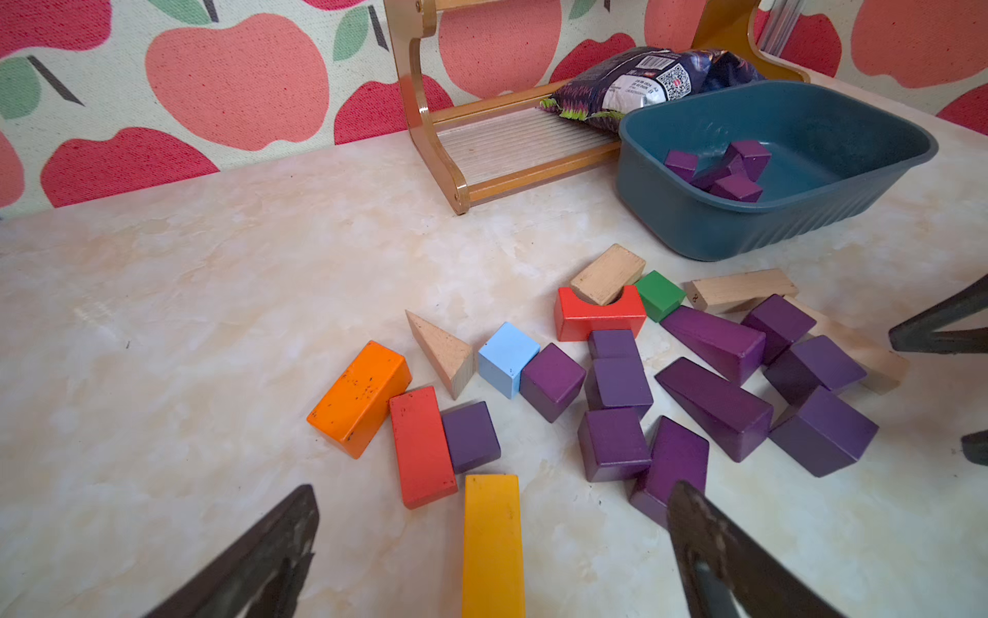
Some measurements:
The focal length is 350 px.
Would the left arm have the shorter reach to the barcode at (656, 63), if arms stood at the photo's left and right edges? no
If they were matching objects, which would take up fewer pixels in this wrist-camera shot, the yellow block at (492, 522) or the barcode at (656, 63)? the barcode
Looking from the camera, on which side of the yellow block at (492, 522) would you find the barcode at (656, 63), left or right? right
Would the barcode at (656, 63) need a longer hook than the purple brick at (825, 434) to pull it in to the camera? yes
